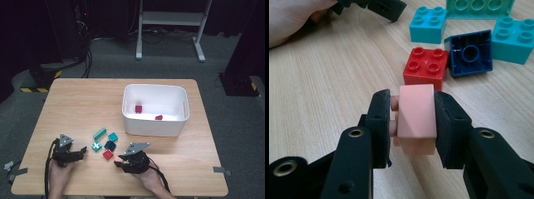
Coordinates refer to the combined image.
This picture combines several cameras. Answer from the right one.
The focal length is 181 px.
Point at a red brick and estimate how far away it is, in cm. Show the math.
Pixel: (427, 67)
Opposite edges: (406, 63), (444, 70)
Span in the image = sqrt((444 - 406)**2 + (70 - 63)**2) = 39 px
True span ~ 3.1 cm
Distance from the camera = focal length * true span / span in the image = 181 * 3.1 / 39 = 14.4 cm
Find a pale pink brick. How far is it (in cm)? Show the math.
Pixel: (417, 116)
Opposite edges: (397, 120), (435, 120)
Span in the image = 435 - 397 = 38 px
True span ~ 2.0 cm
Distance from the camera = focal length * true span / span in the image = 181 * 2.0 / 38 = 9.5 cm
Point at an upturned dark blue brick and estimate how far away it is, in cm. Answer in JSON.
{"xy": [470, 54], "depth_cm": 14.8}
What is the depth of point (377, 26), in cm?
22.2
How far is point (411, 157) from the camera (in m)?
0.126
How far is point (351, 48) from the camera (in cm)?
20.7
